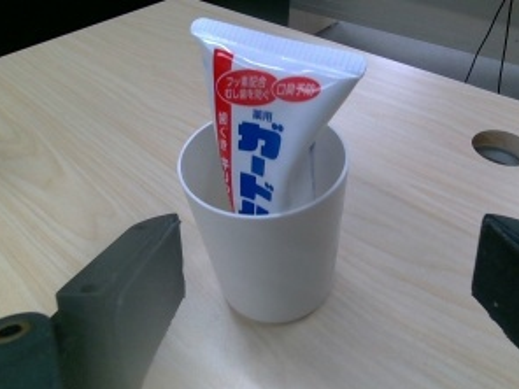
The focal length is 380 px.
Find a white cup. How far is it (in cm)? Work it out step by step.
Pixel: (272, 249)
Edge pixels: (196, 222), (338, 224)
Apparent size = √((338 − 196)² + (224 − 222)²) = 142 px
True size ≈ 6.3 cm
Depth = focal length × true size ÷ apparent size = 380 × 6.3 ÷ 142 = 16.9 cm
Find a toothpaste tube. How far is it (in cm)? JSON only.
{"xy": [283, 81], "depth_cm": 12.1}
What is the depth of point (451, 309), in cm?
22.0
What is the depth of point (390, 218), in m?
0.271
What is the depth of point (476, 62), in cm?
132.0
